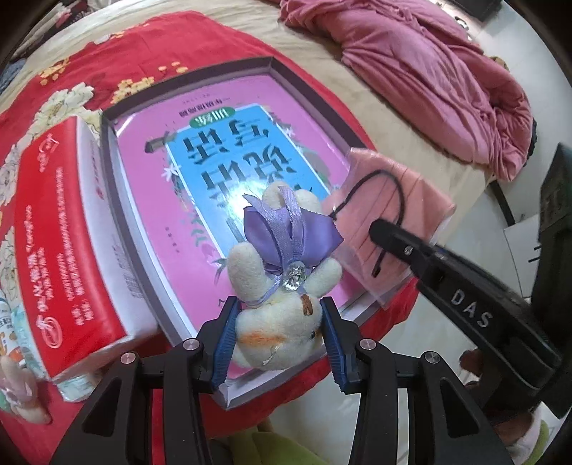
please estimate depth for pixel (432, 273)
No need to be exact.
Close to 0.08 m.
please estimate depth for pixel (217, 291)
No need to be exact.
Close to 0.16 m.
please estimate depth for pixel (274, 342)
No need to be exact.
Close to 0.09 m.
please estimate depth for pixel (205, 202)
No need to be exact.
Close to 0.18 m.
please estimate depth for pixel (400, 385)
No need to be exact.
Close to 0.06 m.
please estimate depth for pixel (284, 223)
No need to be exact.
Close to 0.10 m.
